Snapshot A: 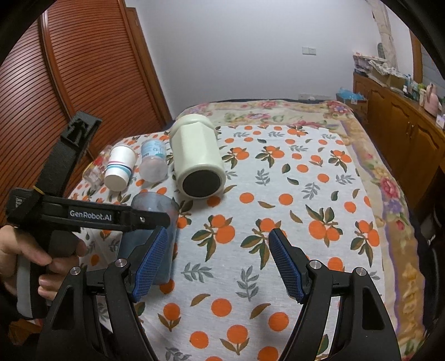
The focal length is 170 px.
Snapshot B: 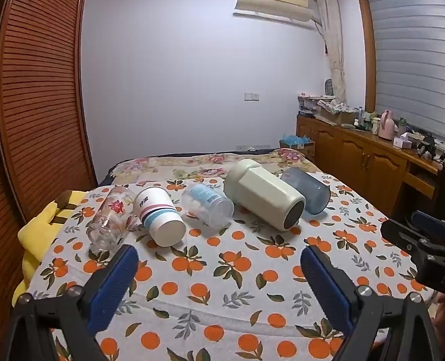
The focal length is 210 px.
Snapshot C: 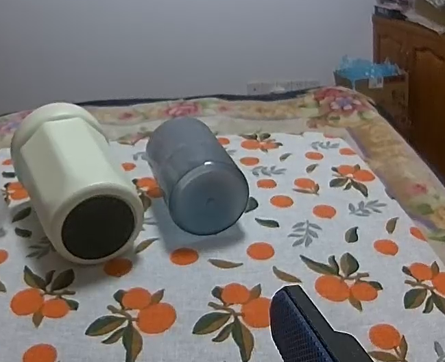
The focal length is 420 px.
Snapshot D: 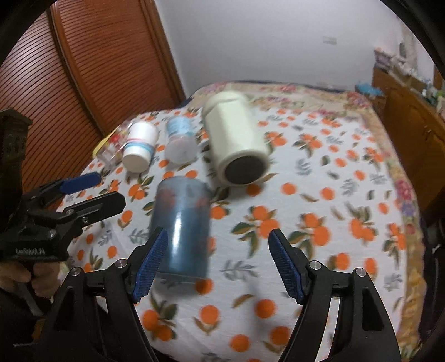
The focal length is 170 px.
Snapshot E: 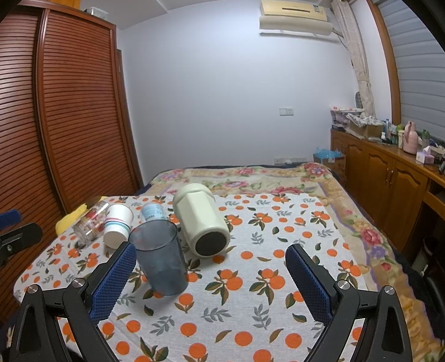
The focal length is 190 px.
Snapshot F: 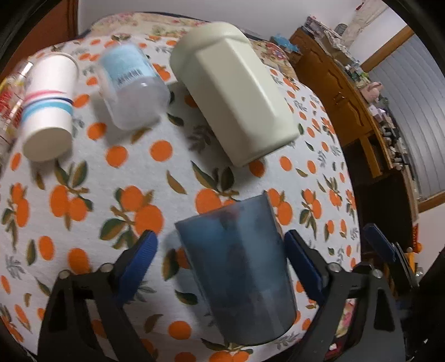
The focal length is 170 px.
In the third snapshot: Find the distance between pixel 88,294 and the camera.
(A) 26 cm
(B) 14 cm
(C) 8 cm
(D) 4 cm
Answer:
A
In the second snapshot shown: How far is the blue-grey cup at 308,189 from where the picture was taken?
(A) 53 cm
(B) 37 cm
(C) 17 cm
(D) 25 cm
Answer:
B
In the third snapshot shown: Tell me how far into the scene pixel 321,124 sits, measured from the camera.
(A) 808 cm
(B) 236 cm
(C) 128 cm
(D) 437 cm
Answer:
C
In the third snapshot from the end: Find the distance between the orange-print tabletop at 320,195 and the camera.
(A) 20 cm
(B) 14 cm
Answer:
A
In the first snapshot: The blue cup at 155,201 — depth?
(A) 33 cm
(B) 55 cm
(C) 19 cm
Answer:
C
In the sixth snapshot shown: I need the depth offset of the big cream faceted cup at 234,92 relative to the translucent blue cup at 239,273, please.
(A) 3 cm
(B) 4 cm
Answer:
A
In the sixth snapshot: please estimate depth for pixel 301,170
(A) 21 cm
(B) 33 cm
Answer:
A
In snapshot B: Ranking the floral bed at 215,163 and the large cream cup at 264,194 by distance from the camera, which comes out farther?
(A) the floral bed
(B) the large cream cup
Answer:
A
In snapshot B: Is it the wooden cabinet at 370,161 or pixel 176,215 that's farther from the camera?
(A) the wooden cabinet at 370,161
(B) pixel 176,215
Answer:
A
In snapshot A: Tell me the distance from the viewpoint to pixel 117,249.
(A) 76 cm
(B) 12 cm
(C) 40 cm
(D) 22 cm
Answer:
D
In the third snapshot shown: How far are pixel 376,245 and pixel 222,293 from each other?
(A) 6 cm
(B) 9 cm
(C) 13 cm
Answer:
C
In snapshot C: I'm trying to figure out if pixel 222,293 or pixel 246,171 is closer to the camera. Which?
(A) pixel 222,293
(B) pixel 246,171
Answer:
A
